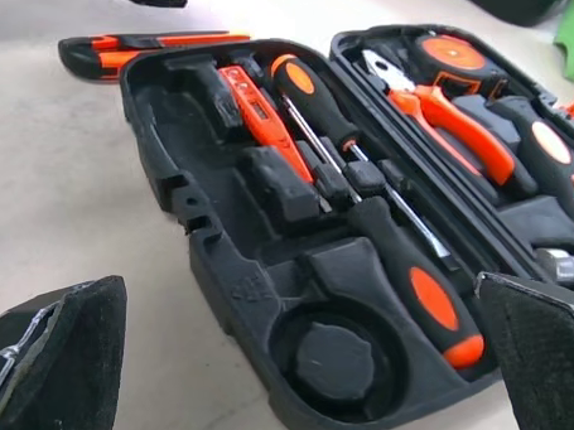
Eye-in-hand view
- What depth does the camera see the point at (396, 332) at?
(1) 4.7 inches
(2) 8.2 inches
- 2
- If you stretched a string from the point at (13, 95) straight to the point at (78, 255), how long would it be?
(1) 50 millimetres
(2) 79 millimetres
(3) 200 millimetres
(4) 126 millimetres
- 4
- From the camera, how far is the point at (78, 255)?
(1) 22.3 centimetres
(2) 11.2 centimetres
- 1
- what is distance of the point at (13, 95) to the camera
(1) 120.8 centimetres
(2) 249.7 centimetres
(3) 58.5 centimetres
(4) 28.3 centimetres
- 4
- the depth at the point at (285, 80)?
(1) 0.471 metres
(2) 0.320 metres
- 2
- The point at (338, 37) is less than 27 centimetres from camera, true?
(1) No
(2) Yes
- 1
